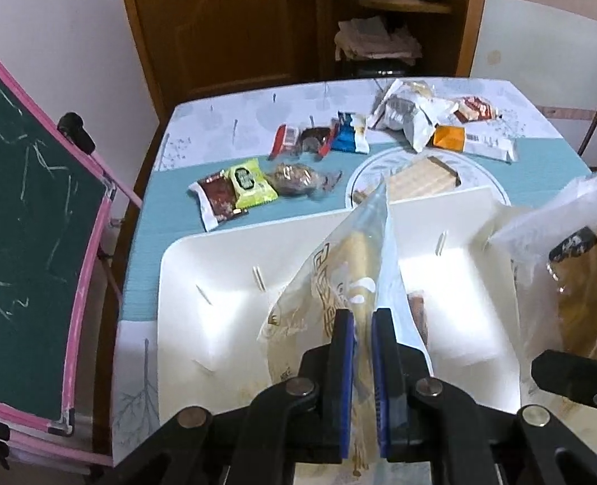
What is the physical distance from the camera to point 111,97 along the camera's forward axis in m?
1.140

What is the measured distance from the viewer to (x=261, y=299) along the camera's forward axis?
31.6cm

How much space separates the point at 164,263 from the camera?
0.824 feet

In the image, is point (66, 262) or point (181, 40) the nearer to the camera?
point (66, 262)

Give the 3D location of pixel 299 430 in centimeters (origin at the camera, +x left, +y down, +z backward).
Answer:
(0.1, 4.1, -6.8)

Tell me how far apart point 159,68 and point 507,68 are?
1.487 m

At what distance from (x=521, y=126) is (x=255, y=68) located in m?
1.339

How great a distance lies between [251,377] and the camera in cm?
27.4

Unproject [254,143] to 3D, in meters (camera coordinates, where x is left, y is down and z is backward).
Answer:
(0.064, -0.137, -0.468)

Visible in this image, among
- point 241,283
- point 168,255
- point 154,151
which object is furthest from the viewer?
point 154,151

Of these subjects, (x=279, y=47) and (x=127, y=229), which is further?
(x=279, y=47)

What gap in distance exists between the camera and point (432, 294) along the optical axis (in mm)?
300

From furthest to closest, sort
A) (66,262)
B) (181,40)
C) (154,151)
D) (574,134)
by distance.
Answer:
(154,151), (181,40), (574,134), (66,262)

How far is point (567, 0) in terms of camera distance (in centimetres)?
62.8

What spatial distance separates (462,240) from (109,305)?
1117 millimetres

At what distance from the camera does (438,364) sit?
0.852 feet

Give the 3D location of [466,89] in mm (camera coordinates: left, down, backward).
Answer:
(-295, -279, -524)

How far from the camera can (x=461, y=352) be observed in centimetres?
26.2

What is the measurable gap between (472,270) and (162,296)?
0.280 m

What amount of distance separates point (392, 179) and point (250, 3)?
1.309m

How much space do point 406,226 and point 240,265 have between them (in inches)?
5.75

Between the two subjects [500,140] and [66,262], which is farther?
[66,262]

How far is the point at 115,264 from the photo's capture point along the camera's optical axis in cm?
109.1
